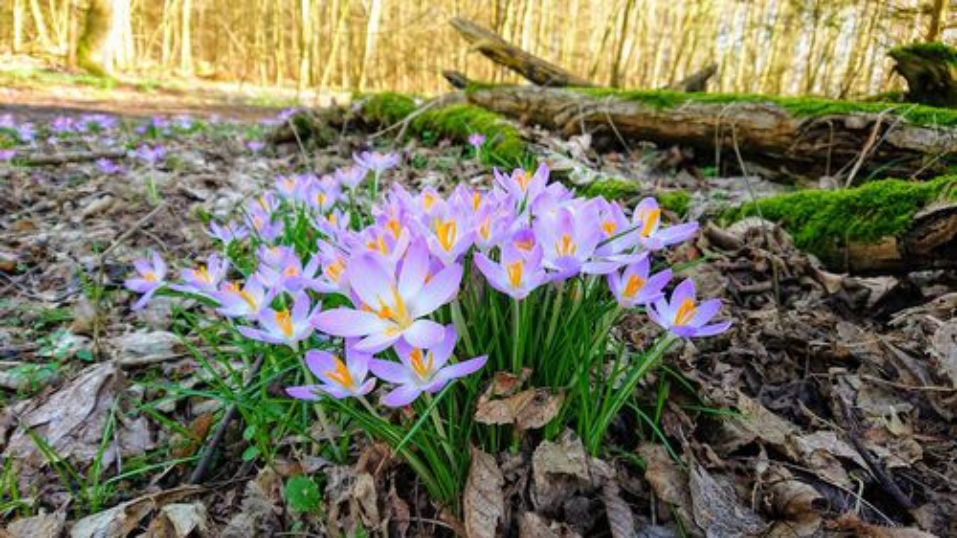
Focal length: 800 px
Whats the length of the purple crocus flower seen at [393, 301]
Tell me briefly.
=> That's around 0.052 metres.
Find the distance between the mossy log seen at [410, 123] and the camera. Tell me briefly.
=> About 1.016 metres from the camera.
